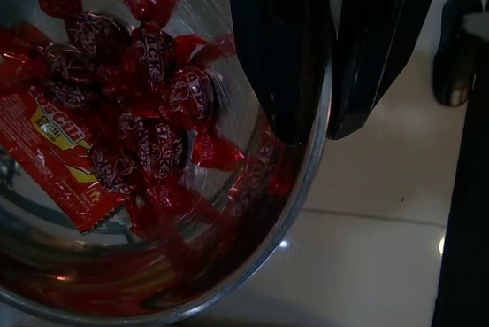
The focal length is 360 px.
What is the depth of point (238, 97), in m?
0.141
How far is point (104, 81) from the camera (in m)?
0.154
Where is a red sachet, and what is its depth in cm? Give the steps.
Location: (42, 136)
Edges: (32, 176), (83, 129)
Apparent size = √((83 − 32)² + (176 − 129)²) = 69 px
True size ≈ 2.9 cm
Depth = focal length × true size ÷ apparent size = 360 × 2.9 ÷ 69 = 15.1 cm
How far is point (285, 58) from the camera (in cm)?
7.0
